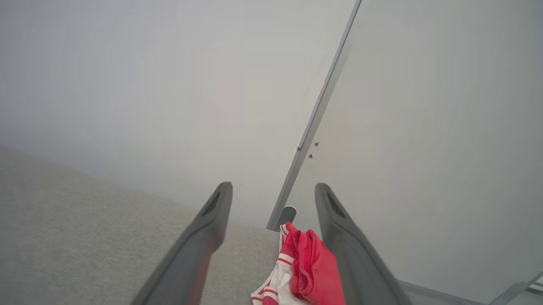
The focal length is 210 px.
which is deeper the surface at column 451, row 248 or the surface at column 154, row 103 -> the surface at column 451, row 248
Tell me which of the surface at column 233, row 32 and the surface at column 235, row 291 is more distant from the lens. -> the surface at column 233, row 32
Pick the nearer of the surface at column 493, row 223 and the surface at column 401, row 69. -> the surface at column 401, row 69
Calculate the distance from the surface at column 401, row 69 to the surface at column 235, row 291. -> 0.516 m
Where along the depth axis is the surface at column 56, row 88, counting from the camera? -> 0.489 m
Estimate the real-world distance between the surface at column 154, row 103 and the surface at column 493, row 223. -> 0.998 m
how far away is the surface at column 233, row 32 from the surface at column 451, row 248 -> 0.872 m
